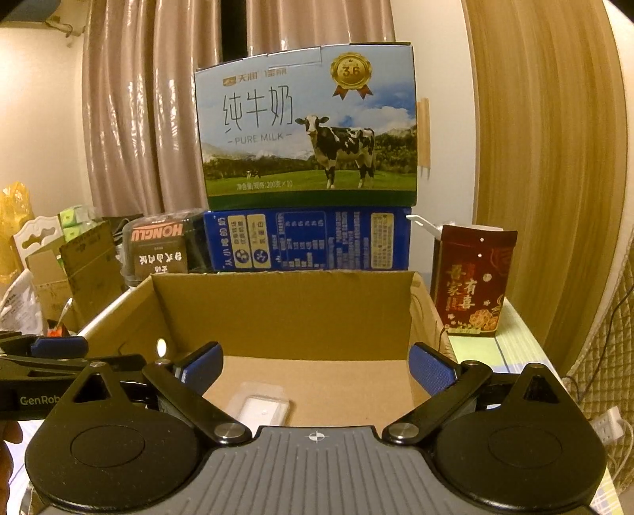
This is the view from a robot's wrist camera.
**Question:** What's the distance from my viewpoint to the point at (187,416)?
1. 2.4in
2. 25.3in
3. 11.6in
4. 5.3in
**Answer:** 1. 2.4in

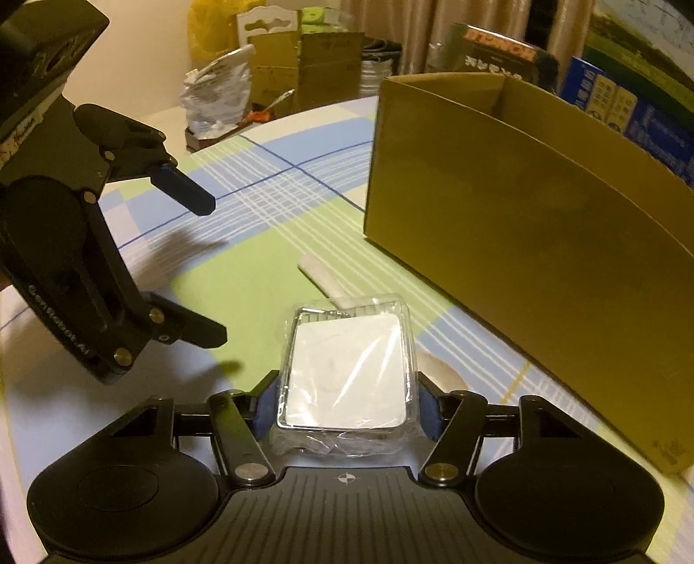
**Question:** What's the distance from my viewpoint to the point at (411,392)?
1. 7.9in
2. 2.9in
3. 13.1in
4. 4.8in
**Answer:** 4. 4.8in

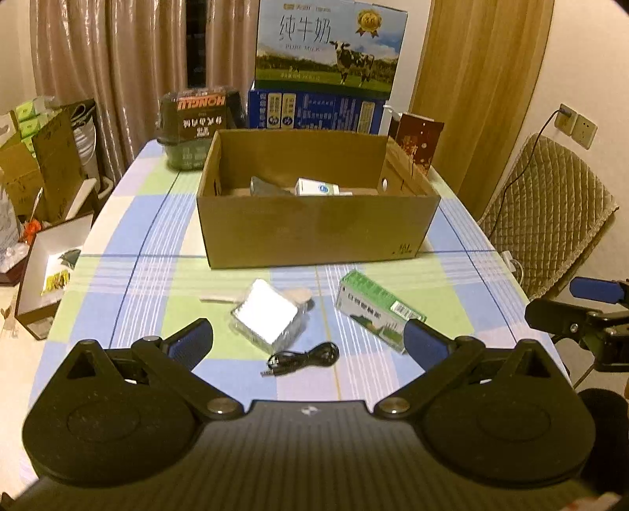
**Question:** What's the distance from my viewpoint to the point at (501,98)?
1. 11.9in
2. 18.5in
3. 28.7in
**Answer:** 3. 28.7in

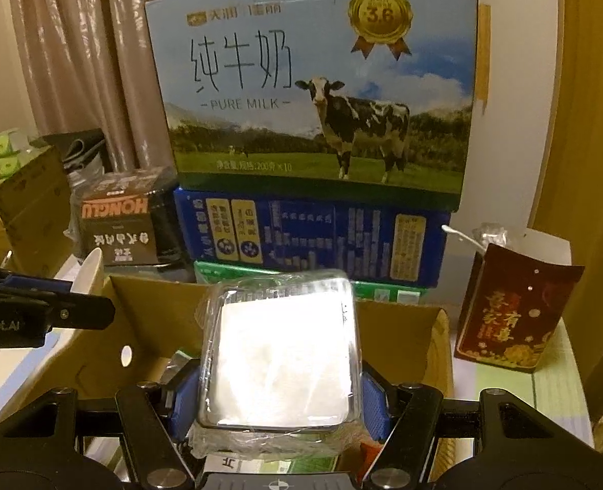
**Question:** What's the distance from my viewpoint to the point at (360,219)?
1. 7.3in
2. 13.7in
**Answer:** 2. 13.7in

